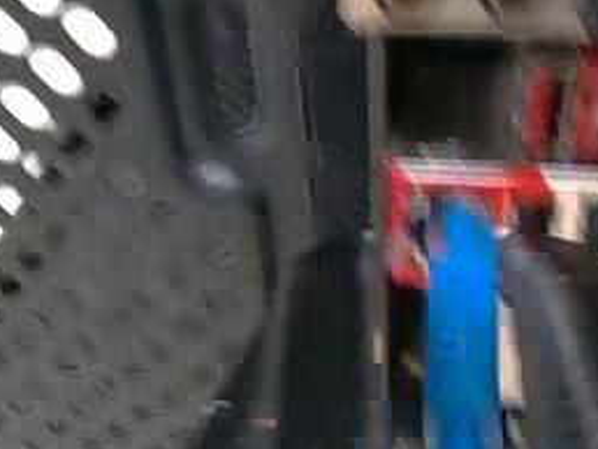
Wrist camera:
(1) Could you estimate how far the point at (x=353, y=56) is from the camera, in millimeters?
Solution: around 96 mm
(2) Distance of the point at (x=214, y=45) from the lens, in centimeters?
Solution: around 9.8 cm
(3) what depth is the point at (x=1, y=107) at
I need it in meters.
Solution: around 0.105 m
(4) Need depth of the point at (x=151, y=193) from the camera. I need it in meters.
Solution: around 0.109 m
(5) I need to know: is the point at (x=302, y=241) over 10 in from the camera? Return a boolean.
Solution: false
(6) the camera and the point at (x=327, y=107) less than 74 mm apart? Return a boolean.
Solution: false
